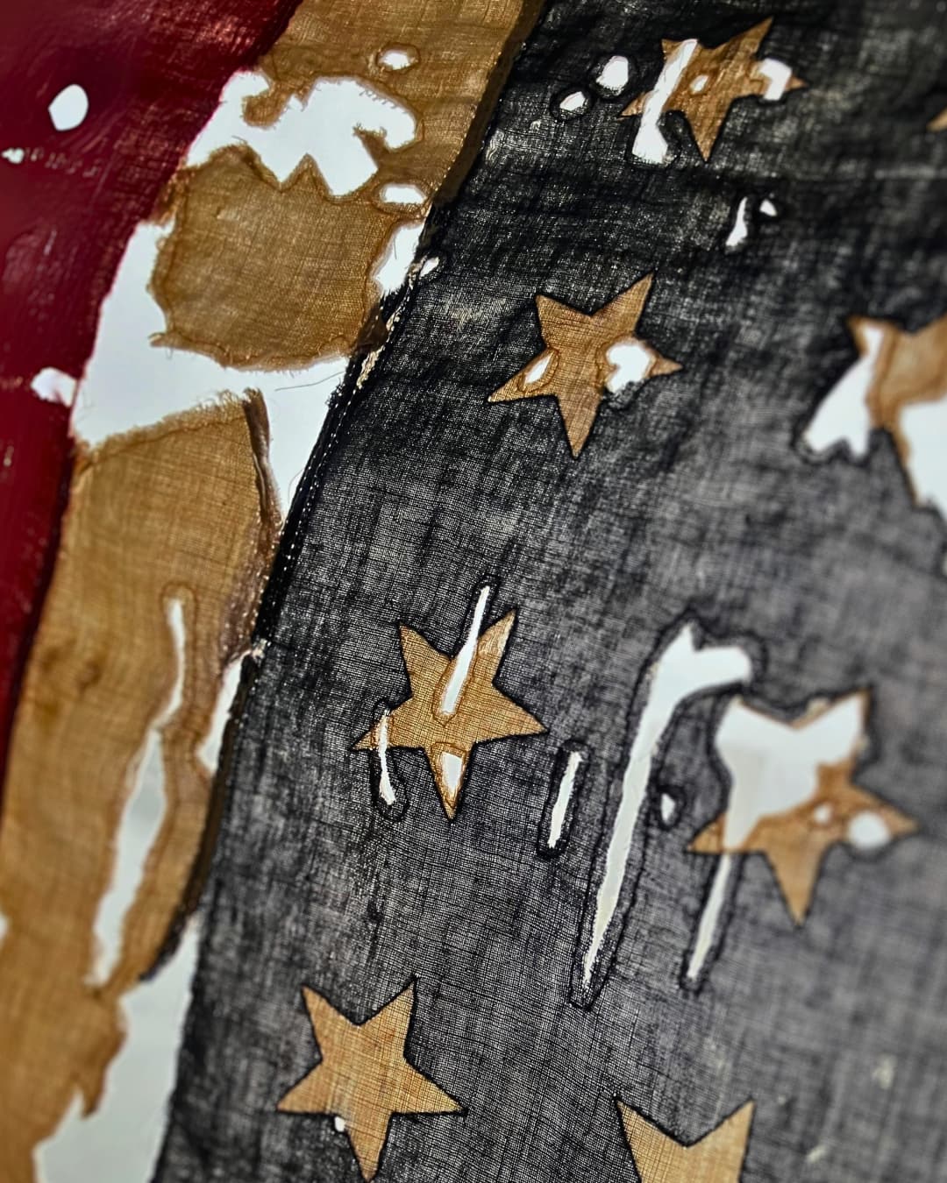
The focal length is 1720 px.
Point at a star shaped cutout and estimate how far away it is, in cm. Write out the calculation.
Location: (814, 833)
Endpoints: (695, 852), (899, 810)
Apparent span = √((899 - 695)² + (852 - 810)²) = 208 px
Actual span ≈ 6.1 cm
Depth = focal length × actual span / apparent span = 1720 × 6.1 / 208 = 50.4 cm
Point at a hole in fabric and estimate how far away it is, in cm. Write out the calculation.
Location: (139, 818)
Endpoints: (101, 982), (179, 602)
Apparent span = √((179 - 101)² + (982 - 602)²) = 388 px
Actual span ≈ 13.9 cm
Depth = focal length × actual span / apparent span = 1720 × 13.9 / 388 = 61.6 cm
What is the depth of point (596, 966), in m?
0.547
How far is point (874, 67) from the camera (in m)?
0.545
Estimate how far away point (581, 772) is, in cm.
55.1
